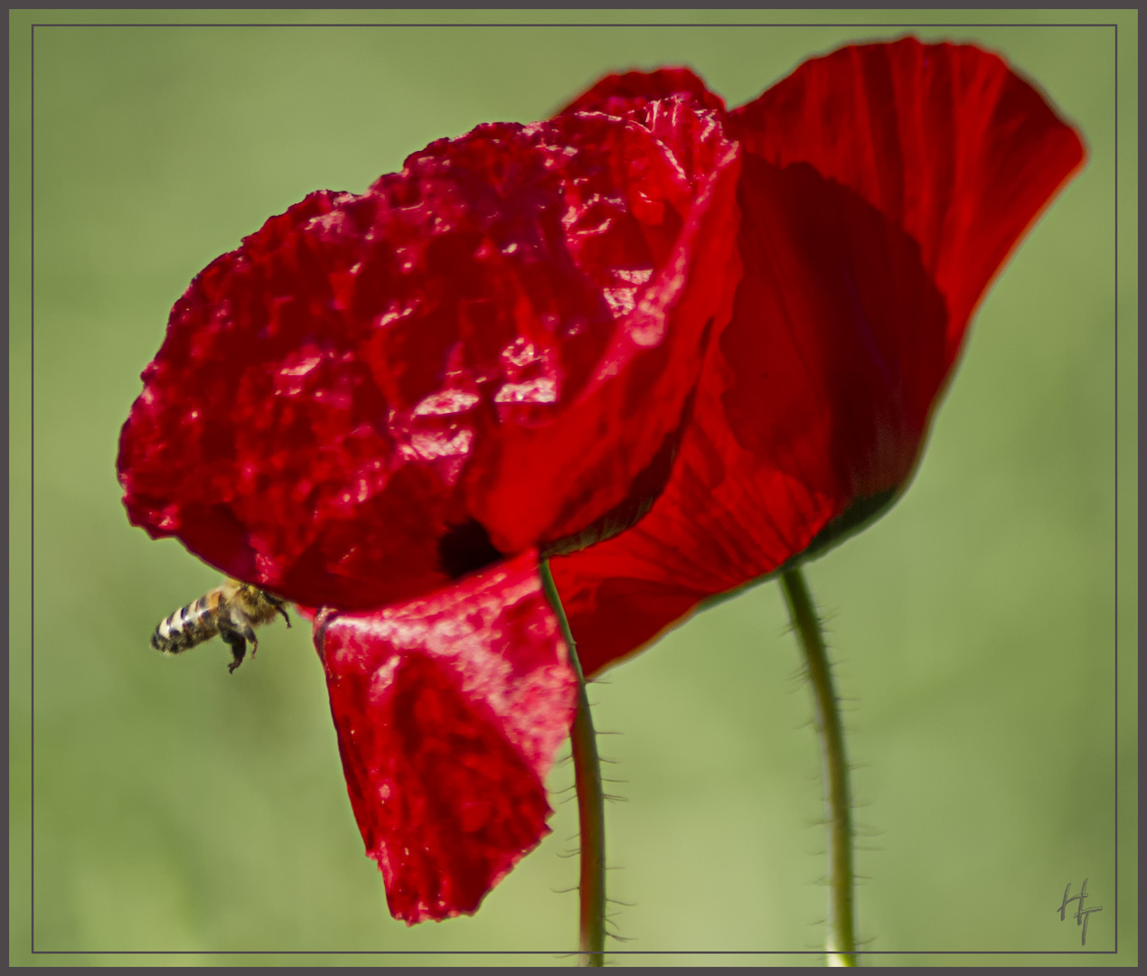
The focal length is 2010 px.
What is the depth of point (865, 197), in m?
0.176
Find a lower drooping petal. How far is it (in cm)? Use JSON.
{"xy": [448, 732], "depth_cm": 16.1}
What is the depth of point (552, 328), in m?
0.167
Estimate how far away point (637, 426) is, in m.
0.161
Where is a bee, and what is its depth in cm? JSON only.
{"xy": [220, 621], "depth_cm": 19.8}
